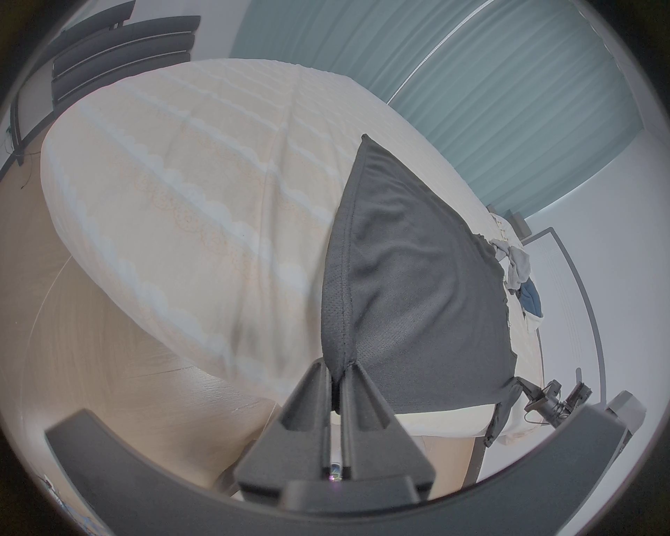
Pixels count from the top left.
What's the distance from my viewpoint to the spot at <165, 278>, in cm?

9.1 centimeters.

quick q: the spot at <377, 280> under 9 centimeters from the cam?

No.

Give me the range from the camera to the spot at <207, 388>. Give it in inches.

14.0 inches.

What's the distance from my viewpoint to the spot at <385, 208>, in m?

0.226 meters.

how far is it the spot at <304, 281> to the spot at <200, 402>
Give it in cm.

49.9 centimeters.

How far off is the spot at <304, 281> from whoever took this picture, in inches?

5.5 inches.

